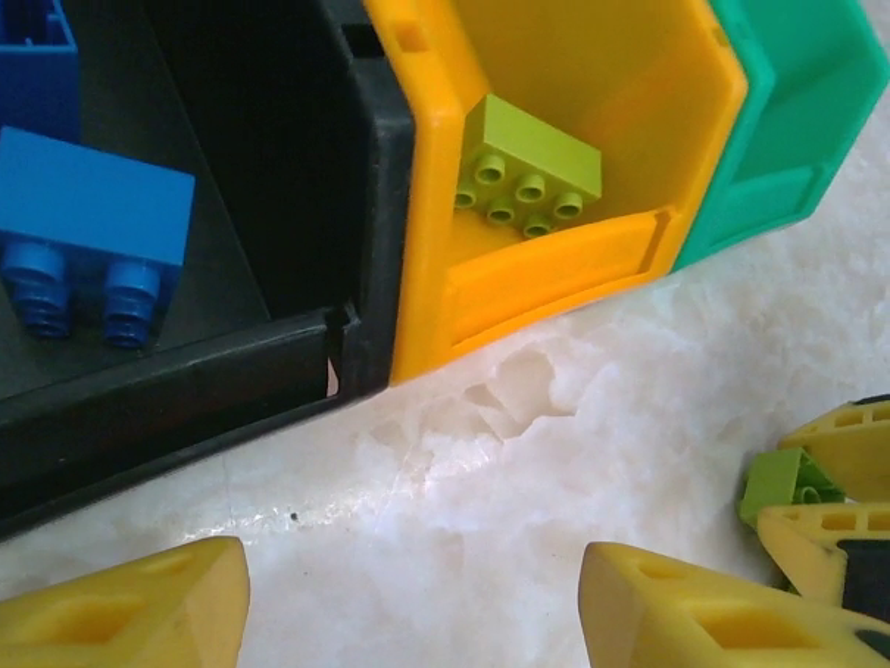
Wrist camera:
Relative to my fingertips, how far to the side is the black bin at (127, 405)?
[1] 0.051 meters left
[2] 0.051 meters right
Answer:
[1] 0.051 meters left
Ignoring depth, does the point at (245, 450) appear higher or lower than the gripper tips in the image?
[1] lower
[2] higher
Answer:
[2] higher
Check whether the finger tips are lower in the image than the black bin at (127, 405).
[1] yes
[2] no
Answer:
[1] yes
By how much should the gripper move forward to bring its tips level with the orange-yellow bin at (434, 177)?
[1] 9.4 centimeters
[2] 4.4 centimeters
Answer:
[2] 4.4 centimeters
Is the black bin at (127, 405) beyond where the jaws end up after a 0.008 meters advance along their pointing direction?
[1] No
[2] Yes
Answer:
[2] Yes
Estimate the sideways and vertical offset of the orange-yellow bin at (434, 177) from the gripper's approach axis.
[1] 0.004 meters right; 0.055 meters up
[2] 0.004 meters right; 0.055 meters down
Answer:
[1] 0.004 meters right; 0.055 meters up
